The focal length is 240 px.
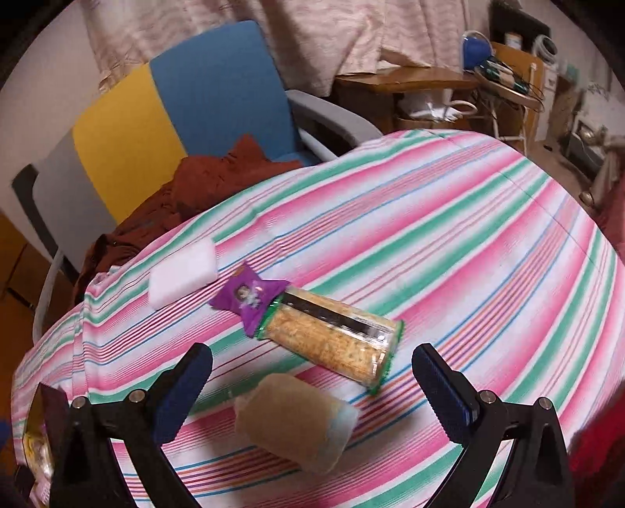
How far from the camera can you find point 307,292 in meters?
0.199

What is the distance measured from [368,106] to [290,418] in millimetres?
799

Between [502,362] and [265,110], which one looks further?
[265,110]

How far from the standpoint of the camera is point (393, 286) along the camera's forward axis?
201 mm

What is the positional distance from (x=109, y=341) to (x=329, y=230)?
12.86 inches

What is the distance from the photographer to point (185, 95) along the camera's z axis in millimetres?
513

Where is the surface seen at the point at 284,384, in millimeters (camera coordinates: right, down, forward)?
(-17, 69, 140)

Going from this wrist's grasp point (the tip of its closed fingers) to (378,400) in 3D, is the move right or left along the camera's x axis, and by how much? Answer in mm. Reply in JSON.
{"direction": "right", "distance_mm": 47}

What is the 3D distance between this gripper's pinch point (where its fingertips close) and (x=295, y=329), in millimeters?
54

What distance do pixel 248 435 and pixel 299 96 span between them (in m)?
0.824

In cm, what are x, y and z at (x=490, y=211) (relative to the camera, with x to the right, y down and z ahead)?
(21.0, -7.3, 21.9)

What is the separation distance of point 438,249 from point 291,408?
0.188 m

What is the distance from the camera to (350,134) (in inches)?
15.85

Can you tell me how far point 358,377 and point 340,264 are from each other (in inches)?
4.20

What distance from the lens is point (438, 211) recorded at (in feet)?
0.766

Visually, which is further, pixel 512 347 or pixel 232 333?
pixel 232 333

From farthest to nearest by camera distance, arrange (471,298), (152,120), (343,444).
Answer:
1. (152,120)
2. (471,298)
3. (343,444)

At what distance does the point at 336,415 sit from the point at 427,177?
283 mm

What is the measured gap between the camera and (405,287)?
19.8 cm

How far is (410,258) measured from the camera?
211 mm

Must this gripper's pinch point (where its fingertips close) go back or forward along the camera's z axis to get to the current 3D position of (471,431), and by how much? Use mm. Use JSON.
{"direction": "back", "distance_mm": 77}

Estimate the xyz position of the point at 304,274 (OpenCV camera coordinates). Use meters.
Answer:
(-0.006, 0.000, 0.228)

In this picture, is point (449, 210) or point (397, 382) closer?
point (397, 382)

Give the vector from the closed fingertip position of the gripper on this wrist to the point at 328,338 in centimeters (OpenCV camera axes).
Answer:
(1.1, 1.0, 4.2)

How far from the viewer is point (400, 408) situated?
0.146 meters

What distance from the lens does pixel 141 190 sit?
64.2 cm

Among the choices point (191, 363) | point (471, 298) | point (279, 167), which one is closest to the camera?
point (191, 363)
